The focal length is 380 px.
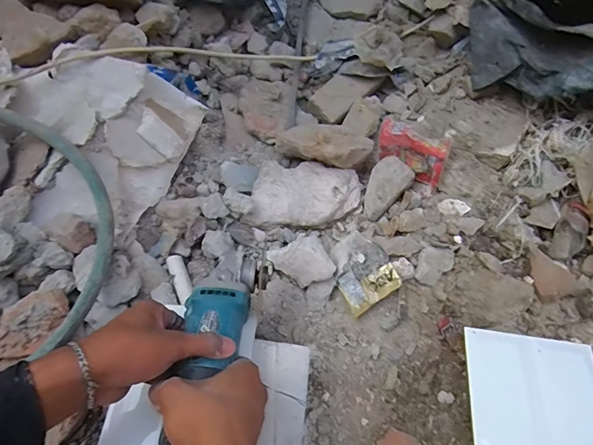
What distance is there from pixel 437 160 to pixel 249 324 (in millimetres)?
329

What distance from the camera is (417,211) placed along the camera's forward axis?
54.9 centimetres

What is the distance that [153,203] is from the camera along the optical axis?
574 mm

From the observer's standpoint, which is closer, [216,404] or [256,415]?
[216,404]

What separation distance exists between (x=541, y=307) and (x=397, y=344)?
195 millimetres

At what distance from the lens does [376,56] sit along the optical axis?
24.45 inches

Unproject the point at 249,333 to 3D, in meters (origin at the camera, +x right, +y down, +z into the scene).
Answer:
(-0.057, 0.136, 0.467)

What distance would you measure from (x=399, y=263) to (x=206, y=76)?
0.459m

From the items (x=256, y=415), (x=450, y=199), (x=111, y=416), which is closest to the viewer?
(x=256, y=415)

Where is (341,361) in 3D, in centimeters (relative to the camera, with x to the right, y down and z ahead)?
(6.1, 19.1, 52.8)

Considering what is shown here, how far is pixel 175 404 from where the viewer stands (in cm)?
32.1

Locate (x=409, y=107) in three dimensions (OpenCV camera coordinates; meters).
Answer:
(0.191, -0.193, 0.645)

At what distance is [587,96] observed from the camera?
1.763 ft

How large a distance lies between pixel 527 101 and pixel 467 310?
12.62 inches

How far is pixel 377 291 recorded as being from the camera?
50.7cm

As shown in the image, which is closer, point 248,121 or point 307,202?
point 307,202

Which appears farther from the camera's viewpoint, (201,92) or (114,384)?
(201,92)

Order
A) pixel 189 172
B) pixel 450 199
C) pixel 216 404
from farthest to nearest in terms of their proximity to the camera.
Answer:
1. pixel 189 172
2. pixel 450 199
3. pixel 216 404

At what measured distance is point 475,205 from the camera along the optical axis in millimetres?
526

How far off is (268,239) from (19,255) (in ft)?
1.057

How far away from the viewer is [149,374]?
1.128 ft

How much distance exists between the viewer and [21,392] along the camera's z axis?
0.289 metres

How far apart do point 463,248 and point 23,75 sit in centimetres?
66.0
